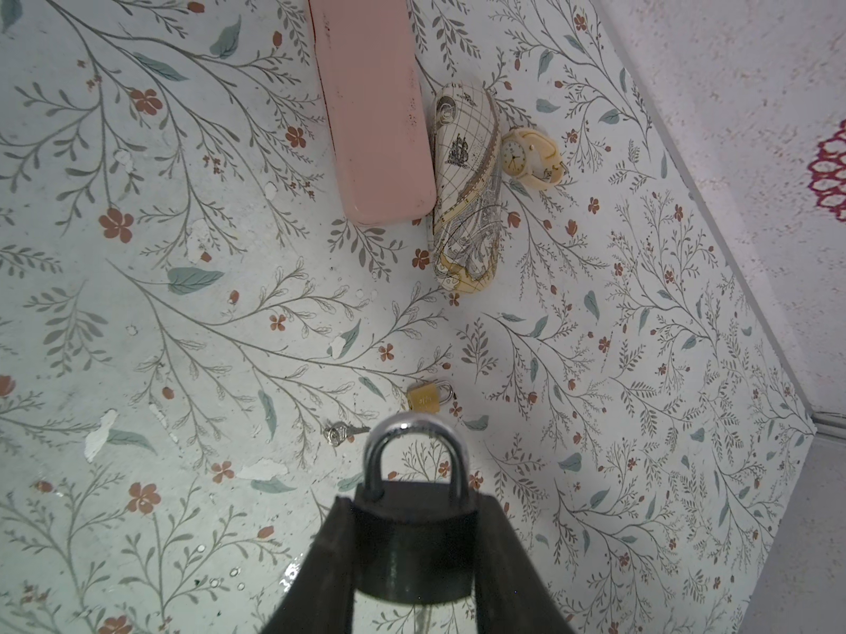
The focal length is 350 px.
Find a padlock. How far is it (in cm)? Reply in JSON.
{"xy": [414, 520], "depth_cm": 8.0}
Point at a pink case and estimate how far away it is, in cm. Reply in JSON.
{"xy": [361, 31], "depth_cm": 24.7}
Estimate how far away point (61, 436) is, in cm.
21.3
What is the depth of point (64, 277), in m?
0.212
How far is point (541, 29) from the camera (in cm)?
34.9
